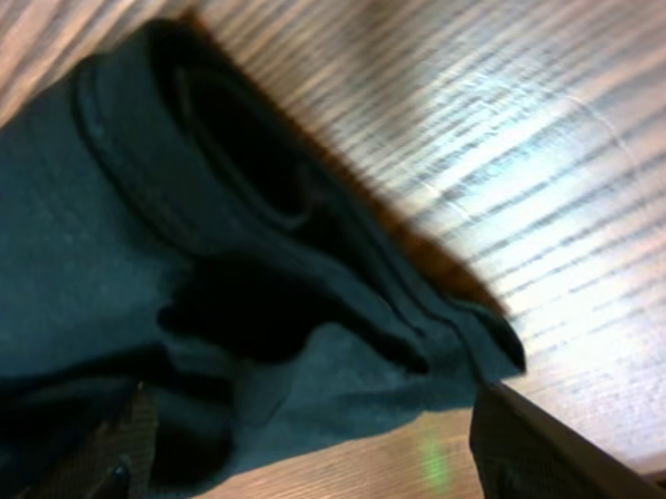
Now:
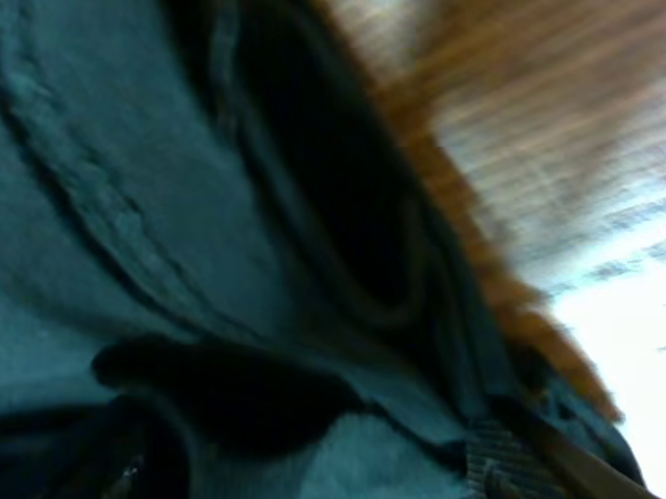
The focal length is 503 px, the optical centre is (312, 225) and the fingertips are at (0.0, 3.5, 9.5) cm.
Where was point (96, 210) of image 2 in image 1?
[135, 189]
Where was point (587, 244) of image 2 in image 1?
[430, 182]
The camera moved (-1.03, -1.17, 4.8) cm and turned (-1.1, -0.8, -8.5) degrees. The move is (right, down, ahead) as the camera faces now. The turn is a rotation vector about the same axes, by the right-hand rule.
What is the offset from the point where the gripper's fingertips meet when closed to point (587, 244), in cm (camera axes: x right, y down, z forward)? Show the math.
In image 1: (430, 182)
Lens distortion: small
Corrected for the turn = (430, 182) rotated by (1.1, 0.8, 8.5) degrees = (443, 191)
Parallax in x = 443 − 587 = -144 px
Pixels from centre = 443 − 312 = 131 px
Depth = (focal length × move right − pixels from centre × move ahead) ÷ parallax = (503 × (-1.03) − 131 × 4.8) ÷ (-144) = (-518.09 − 628.8) ÷ (-144) = -1146.89 ÷ (-144) = 8.0 cm
Right of the camera = (x − centre x) × depth ÷ focal length = (587 − 312) × 8.0 ÷ 503 = 4.4 cm
Down from the camera = (y − centre y) × depth ÷ focal length = (244 − 225) × 8.0 ÷ 503 = 0.3 cm
Offset = (right, down, depth) − fingertips = (4.4, 0.3, 8.0) − (0.0, 3.5, 9.5) = (4.4, -3.2, -1.5) cm
Would the fingertips close on that exact spot? no
